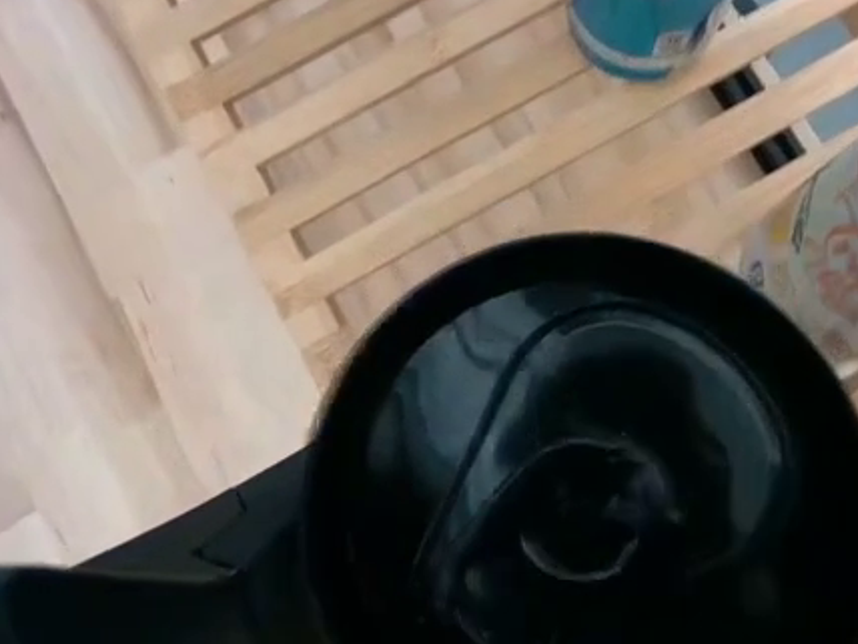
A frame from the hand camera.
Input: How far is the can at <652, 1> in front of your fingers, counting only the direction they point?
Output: 10.5 centimeters
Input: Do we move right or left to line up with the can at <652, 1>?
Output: Right
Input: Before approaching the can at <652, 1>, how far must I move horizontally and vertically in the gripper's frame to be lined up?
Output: Right 2.6 centimeters, up 7.6 centimeters
